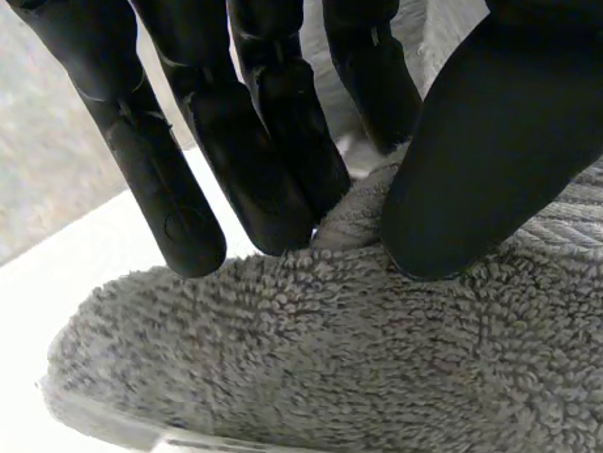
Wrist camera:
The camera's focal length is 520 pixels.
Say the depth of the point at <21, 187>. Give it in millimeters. The point at <21, 187> is at a depth of 587 millimeters.
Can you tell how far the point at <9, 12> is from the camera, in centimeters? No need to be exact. From the lens, the point at <9, 12> is about 57 centimeters away.
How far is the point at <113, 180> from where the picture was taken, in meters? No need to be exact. In this image, the depth of the point at <113, 180> is roughly 0.64 meters.
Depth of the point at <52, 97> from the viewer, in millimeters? Looking through the camera, the point at <52, 97> is about 596 millimeters away.
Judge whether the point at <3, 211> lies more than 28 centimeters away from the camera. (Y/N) Y
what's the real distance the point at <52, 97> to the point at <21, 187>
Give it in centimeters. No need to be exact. The point at <52, 97> and the point at <21, 187> sit about 11 centimeters from each other.
